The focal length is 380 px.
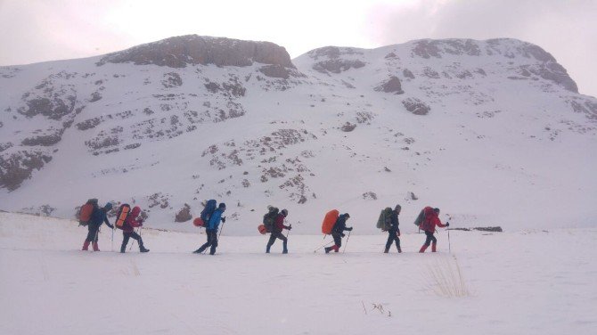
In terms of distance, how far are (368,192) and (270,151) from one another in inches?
516

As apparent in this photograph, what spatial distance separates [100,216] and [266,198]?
24514mm

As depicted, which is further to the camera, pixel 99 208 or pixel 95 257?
pixel 99 208

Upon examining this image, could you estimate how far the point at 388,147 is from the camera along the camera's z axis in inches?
2041

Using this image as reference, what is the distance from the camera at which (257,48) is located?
79062mm

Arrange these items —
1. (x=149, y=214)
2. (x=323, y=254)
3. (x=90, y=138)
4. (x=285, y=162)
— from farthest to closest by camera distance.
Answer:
(x=90, y=138) > (x=285, y=162) > (x=149, y=214) > (x=323, y=254)

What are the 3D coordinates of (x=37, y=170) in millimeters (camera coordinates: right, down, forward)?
(-32107, 384, 47250)

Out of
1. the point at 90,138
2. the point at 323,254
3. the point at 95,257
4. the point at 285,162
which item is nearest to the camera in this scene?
the point at 95,257

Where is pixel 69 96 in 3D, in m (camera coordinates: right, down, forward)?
(-35.54, -10.97, 59.41)

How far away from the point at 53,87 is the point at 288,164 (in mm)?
43477

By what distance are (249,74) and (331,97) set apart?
1645 centimetres

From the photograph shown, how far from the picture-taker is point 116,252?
13.2 meters

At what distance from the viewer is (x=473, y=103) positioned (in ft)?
257

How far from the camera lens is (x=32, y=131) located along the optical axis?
5219 centimetres

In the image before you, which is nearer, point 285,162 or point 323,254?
point 323,254

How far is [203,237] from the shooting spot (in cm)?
2411

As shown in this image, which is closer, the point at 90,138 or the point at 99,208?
the point at 99,208

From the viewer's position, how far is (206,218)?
1291 centimetres

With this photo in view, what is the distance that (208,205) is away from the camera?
42.5ft

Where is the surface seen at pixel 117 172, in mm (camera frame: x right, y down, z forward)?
(-20669, 559, 43719)

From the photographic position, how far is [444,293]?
611 centimetres

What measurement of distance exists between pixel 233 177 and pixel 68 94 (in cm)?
3704

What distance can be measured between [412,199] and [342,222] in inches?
1034
